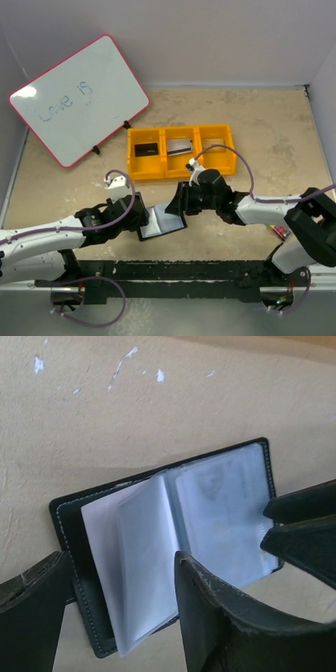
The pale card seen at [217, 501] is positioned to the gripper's right.
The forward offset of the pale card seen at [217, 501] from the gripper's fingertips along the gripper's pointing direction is 5 cm.
